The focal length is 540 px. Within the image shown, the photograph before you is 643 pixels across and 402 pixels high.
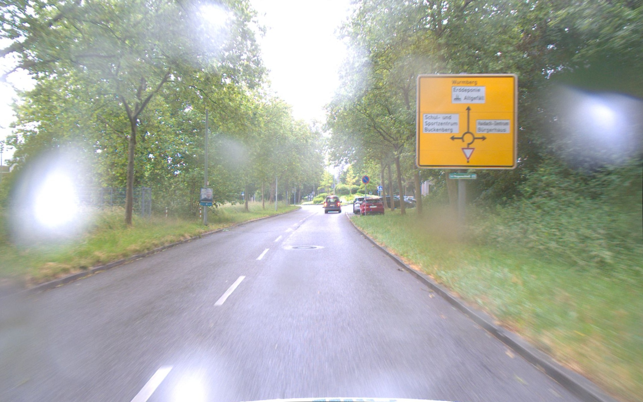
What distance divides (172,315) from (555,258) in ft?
24.4

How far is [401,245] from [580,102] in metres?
9.84

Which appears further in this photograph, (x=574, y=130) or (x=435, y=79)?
(x=574, y=130)

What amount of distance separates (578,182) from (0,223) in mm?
17205

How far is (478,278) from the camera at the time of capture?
8432 mm

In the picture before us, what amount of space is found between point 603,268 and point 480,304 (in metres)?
3.35

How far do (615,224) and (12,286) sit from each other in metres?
10.9

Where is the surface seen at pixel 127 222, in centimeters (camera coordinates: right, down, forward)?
(-836, 101, 2266)

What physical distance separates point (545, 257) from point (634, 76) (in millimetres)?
5478

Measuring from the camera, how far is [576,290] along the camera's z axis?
293 inches

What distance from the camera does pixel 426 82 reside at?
15.2 metres

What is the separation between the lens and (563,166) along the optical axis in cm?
1805

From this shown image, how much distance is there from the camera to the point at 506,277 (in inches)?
350

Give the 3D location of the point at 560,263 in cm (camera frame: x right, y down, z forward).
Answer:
(458, 123, 1060)

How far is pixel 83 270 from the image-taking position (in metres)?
11.3

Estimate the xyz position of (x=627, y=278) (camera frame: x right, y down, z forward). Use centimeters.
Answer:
(477, 122, 858)

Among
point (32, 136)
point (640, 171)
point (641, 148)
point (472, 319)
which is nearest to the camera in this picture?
point (472, 319)

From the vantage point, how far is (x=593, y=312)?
6195mm

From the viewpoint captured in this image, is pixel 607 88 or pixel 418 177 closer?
pixel 607 88

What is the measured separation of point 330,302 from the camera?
8.09 meters

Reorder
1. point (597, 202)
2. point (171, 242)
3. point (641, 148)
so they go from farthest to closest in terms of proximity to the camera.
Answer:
point (171, 242) > point (597, 202) > point (641, 148)

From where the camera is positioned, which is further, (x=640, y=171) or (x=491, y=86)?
(x=491, y=86)

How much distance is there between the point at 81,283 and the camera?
1022 cm
